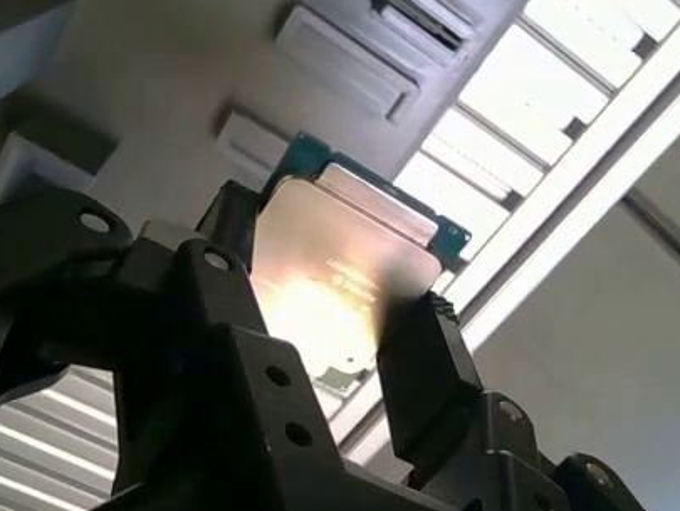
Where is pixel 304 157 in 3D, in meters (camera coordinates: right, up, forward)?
(-0.007, 0.020, 0.134)

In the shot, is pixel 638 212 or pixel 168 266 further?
pixel 638 212

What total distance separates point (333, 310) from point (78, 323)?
0.059 m

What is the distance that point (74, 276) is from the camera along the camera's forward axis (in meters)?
0.096

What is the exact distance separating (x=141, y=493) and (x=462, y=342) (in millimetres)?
79

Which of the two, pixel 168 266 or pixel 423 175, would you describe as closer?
pixel 168 266

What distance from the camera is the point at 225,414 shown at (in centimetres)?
8.0

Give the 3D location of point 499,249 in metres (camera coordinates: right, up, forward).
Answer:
(0.075, 0.002, 0.319)

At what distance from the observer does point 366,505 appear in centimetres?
8.0

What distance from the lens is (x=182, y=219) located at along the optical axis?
0.296 m

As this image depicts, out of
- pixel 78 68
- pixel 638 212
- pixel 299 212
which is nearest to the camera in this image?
pixel 299 212

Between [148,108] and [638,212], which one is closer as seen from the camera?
[148,108]

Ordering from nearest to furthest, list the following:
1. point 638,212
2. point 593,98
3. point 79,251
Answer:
1. point 79,251
2. point 593,98
3. point 638,212

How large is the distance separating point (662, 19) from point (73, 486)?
15.13 inches

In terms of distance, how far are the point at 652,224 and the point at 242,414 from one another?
0.577 meters

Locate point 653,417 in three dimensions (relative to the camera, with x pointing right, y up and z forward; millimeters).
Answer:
(708, -367, 1504)

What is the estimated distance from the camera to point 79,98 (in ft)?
0.879

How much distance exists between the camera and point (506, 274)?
0.326 m

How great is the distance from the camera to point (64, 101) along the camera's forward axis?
0.268 meters

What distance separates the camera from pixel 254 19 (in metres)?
0.258

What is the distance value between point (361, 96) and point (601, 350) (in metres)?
1.281

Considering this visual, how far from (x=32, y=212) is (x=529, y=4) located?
22.6cm

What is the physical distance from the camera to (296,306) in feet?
0.468
